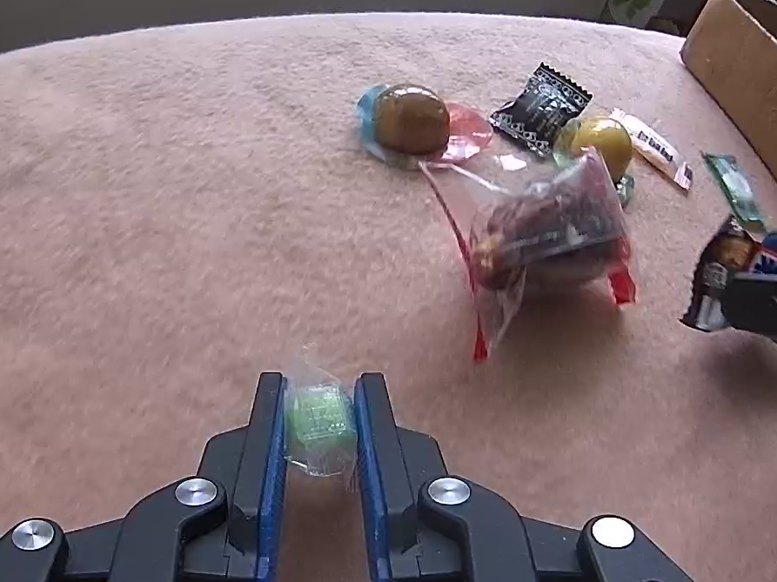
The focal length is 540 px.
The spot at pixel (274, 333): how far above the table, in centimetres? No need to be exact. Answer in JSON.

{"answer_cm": 0}

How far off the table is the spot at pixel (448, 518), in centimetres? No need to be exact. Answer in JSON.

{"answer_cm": 5}

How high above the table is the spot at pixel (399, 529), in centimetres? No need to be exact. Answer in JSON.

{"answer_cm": 5}

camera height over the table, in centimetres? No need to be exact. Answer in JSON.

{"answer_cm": 13}

